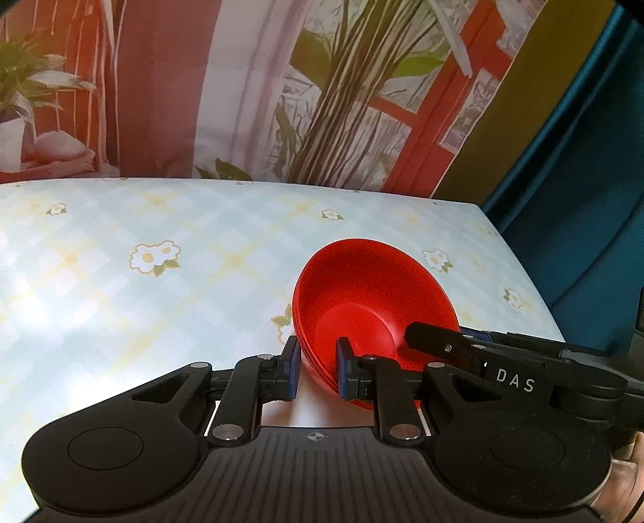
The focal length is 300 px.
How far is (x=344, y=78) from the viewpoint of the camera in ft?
1.023

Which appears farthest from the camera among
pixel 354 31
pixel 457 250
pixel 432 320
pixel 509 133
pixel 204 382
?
pixel 509 133

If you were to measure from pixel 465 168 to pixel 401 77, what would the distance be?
0.243 metres

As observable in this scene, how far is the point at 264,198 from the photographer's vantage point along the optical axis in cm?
32.6

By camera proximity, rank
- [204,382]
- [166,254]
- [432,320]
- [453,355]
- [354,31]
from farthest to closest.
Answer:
[354,31] → [166,254] → [432,320] → [453,355] → [204,382]

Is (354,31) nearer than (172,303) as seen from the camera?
No

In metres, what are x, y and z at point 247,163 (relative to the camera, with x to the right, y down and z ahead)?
(-0.095, -0.149, 0.392)

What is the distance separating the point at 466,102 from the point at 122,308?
1.599 ft

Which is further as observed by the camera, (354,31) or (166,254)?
(354,31)

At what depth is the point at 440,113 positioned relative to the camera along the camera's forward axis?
14.43 inches

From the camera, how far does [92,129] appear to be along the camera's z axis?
0.908 feet

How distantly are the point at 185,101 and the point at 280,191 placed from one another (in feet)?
0.545

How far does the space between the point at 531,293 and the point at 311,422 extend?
15.83 inches

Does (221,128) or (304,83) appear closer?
(304,83)

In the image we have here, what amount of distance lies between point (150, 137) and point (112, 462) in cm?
39.2

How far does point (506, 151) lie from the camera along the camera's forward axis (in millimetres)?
510

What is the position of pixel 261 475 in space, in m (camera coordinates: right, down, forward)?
(-0.010, 0.039, 0.047)

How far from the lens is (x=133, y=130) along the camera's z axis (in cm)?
30.4

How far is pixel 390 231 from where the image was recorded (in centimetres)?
35.9

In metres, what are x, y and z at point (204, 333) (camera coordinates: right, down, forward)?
(-0.082, 0.045, 0.207)

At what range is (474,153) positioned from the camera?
1.532 ft

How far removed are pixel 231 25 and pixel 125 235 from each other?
0.244 meters

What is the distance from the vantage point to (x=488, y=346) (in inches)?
5.95
